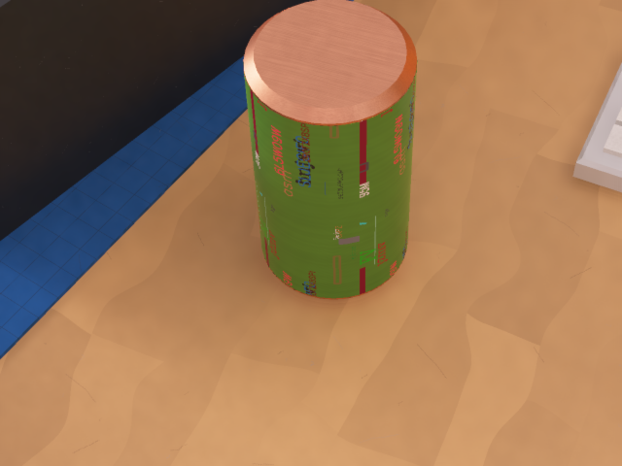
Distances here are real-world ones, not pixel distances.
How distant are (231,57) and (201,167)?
0.222 feet

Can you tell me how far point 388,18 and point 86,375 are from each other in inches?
7.73

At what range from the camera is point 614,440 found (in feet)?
1.69

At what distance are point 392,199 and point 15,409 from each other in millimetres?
180

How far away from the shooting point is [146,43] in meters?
0.58

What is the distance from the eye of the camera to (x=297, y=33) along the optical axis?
0.49 metres

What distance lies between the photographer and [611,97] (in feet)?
2.00

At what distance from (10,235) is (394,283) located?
177 millimetres

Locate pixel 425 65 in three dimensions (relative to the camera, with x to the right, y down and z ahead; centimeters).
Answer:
(5.8, -8.5, 64.6)

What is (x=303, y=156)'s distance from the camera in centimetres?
48.3

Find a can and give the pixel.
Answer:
(331,145)

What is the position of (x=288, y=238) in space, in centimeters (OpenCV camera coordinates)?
(-0.9, 0.2, 53.1)

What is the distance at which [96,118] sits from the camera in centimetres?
58.8

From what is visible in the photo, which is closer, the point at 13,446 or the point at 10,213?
the point at 13,446

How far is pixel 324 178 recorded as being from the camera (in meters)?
0.49

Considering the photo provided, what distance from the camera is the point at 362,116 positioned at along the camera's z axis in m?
0.47

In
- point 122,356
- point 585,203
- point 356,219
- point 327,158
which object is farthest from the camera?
point 585,203

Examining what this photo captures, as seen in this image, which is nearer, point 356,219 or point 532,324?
point 356,219
